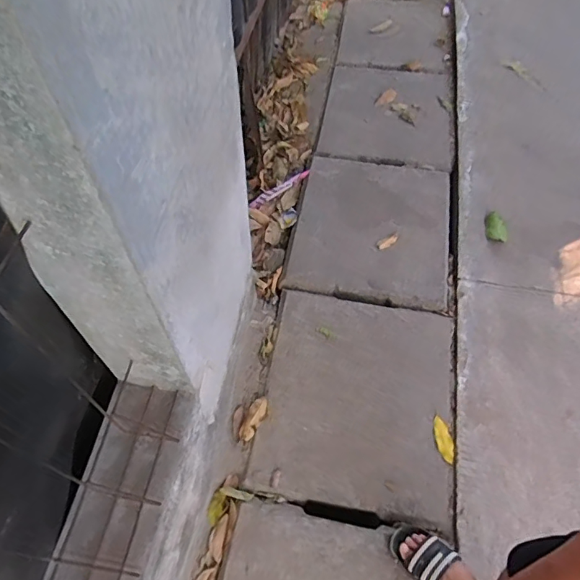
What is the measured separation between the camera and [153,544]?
0.76 m

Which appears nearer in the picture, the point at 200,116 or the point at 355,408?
the point at 200,116

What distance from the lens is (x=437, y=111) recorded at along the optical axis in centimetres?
193.2

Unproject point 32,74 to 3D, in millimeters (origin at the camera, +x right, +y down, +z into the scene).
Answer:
(-178, -149, 333)

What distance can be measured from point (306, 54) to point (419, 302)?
1.38 m

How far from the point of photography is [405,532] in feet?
3.67

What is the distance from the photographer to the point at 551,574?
0.40 m

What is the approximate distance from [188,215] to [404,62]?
6.125ft

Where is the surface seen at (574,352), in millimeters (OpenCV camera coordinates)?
(813, 178, 1374)

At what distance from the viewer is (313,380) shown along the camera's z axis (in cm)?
133.5

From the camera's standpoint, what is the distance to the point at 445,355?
4.516 ft

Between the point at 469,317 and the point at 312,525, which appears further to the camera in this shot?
the point at 469,317

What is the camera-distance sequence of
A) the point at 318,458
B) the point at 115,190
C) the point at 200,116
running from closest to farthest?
the point at 115,190
the point at 200,116
the point at 318,458

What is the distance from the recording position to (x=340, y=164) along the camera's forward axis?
1770mm

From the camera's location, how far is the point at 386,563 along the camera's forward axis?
110.3 centimetres

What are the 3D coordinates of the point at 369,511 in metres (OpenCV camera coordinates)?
(0.194, 0.543, 1.179)

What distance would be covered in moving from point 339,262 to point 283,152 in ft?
1.91

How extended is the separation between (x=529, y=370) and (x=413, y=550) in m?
0.59

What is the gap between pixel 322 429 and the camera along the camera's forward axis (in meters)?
1.27

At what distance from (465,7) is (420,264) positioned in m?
1.52

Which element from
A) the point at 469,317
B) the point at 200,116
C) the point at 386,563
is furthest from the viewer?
the point at 469,317

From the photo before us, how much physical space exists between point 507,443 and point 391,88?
147.3 centimetres
